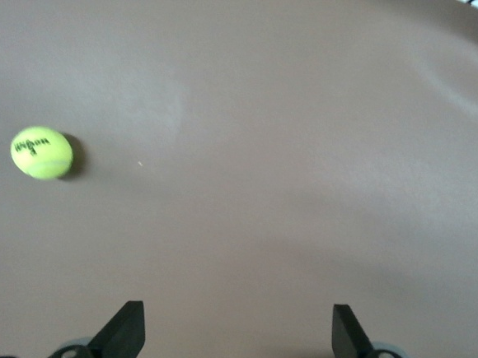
Check whether the ball sits less than 0.5 m away from the jaw tips. Answer yes or no.
Answer: Yes
